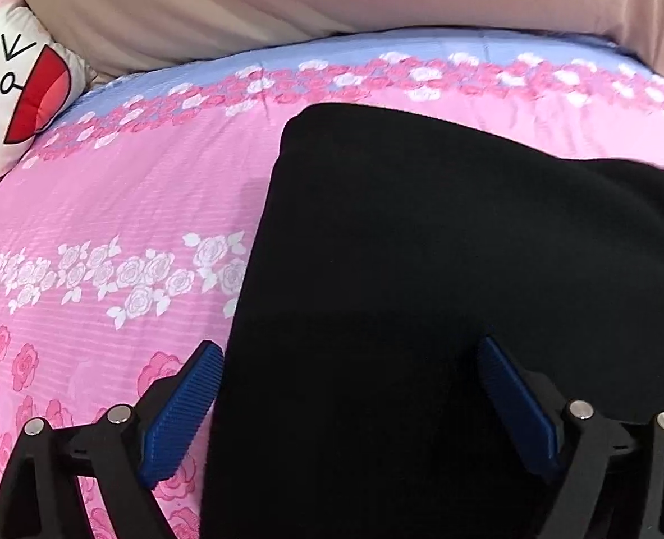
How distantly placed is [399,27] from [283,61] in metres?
0.18

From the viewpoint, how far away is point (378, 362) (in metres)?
0.12

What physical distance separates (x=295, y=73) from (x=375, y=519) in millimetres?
423

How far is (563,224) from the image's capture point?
0.13m

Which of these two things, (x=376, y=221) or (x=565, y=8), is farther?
(x=565, y=8)

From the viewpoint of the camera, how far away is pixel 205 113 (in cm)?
33.5

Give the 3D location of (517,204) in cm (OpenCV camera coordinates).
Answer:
(8.4, -2.8, 13.9)

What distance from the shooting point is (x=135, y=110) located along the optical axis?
0.39 m

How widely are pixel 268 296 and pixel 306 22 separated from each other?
0.44 m

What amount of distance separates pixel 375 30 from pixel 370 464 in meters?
0.51

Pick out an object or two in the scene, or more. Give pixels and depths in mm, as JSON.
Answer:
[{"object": "pink rose bedsheet", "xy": [86, 227], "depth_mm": 244}, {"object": "folded black pants", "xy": [491, 317], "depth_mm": 119}]

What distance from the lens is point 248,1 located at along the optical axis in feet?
1.16

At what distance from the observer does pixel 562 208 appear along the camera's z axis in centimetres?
13.6

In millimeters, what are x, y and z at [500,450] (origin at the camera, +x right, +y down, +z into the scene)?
(53, 60, 91)

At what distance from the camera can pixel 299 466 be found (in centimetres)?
10.0

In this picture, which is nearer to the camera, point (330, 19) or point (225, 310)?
point (225, 310)

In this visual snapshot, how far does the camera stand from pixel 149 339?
0.17 metres

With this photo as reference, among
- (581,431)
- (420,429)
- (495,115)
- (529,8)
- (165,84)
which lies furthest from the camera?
(165,84)
